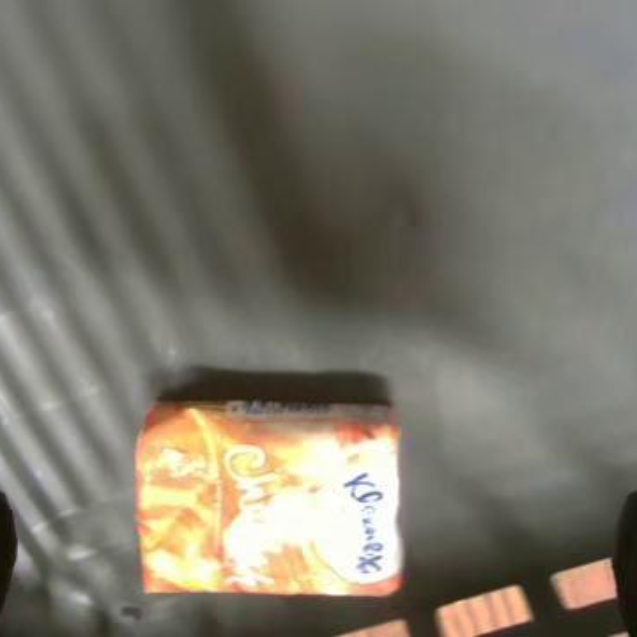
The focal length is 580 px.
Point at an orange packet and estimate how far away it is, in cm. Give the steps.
Pixel: (264, 475)
Opposite edges: (138, 498), (397, 498)
Size in the image = 397 - 138 = 259 px
Real size ≈ 7.2 cm
Depth = focal length × real size / size in the image = 580 × 7.2 / 259 = 16.1 cm
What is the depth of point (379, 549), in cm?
15.9
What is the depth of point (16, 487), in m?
0.190
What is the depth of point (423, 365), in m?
0.172
